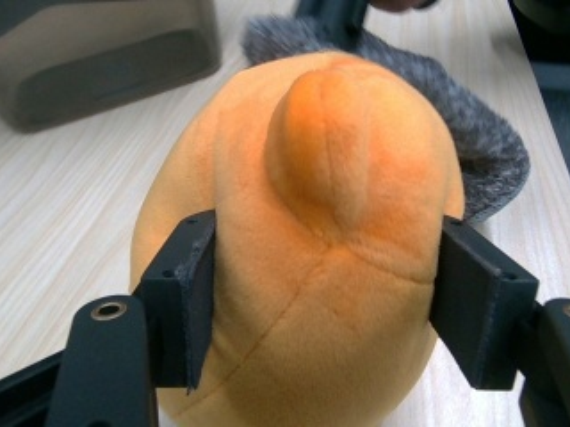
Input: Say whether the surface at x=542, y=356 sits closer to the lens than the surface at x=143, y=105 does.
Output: Yes.
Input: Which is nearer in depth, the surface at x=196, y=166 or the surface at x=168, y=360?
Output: surface at x=168, y=360
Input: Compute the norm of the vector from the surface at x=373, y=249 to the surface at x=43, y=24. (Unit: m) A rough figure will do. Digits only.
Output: 0.31
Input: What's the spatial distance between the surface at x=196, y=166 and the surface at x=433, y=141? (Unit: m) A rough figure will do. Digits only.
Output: 0.06
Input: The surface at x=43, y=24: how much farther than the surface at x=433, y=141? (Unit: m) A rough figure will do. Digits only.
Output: 0.19
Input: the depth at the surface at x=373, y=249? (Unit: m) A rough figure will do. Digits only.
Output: 0.08
